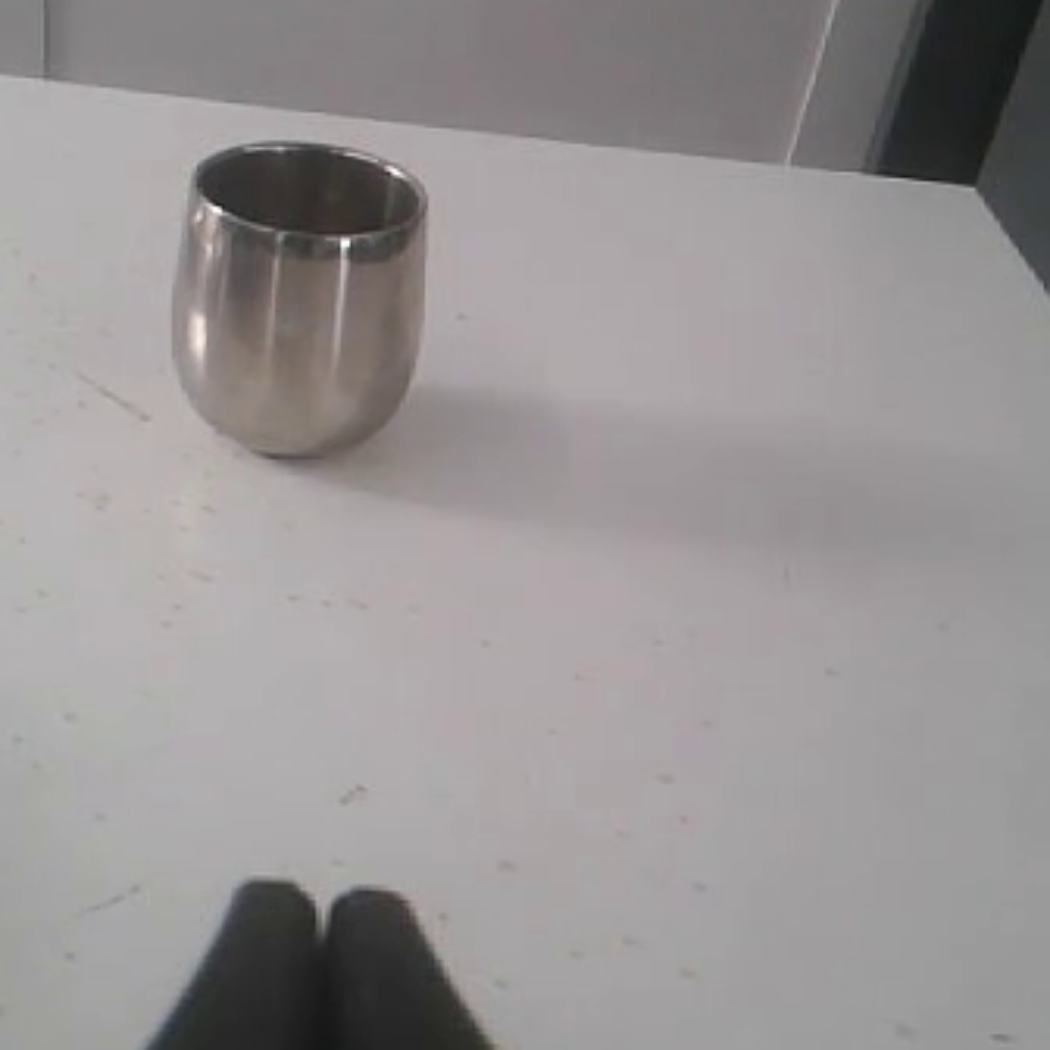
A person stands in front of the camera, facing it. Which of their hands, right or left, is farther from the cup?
left

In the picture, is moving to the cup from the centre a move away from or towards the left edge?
towards

